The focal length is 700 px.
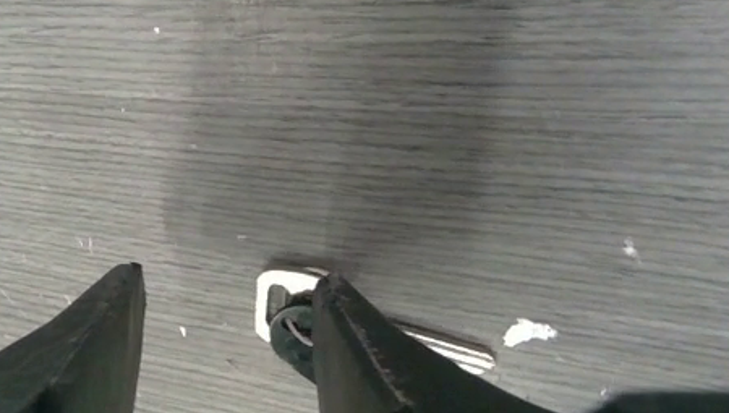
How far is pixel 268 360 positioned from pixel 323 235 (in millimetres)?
41

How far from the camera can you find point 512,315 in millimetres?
149

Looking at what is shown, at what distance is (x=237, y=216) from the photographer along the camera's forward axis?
0.503 ft

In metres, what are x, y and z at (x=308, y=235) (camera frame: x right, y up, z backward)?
(-0.012, -0.006, -0.152)

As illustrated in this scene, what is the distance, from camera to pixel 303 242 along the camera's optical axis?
15.3 cm

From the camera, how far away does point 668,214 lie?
0.132 metres

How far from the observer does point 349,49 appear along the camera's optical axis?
130 millimetres

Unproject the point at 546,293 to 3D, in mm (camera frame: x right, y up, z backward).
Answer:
(35, -17, -145)

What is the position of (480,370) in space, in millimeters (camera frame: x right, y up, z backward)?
(24, -35, -157)

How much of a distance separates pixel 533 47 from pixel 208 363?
0.111 meters

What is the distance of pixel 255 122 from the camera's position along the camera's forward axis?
14.1 centimetres

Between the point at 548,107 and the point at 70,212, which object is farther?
the point at 70,212

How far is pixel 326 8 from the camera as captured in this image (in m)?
0.127

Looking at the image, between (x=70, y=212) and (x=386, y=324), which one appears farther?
(x=70, y=212)

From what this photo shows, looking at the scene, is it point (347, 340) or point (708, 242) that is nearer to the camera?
point (347, 340)

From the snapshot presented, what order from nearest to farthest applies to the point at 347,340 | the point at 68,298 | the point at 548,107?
the point at 347,340, the point at 548,107, the point at 68,298

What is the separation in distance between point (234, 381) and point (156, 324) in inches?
0.98

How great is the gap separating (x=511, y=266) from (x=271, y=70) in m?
0.060

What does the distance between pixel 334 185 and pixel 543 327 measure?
51mm

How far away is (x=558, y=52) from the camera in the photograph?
123 millimetres

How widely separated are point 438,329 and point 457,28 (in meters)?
0.065

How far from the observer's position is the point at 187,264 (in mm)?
164

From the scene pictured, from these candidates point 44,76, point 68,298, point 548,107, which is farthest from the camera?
point 68,298
